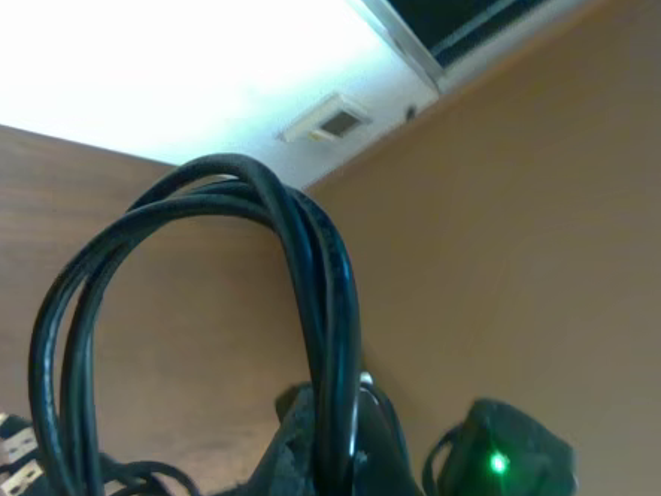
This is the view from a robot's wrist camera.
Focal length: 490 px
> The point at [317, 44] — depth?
Roughly 63.8 cm from the viewpoint.
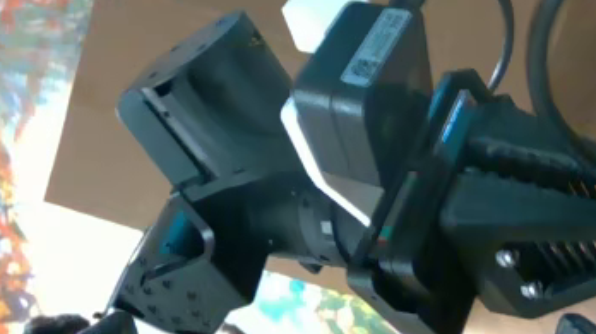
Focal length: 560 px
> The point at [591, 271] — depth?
Roughly 17.7 cm from the viewpoint.
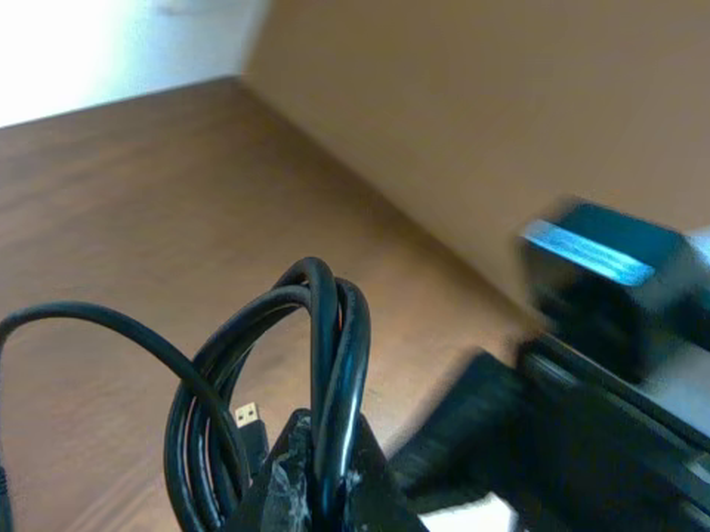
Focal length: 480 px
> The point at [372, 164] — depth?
Roughly 86.5 cm from the viewpoint.
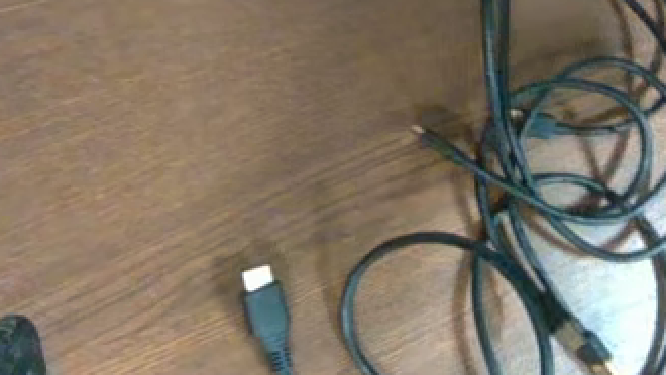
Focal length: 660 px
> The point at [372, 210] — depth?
Roughly 35.5 cm from the viewpoint.
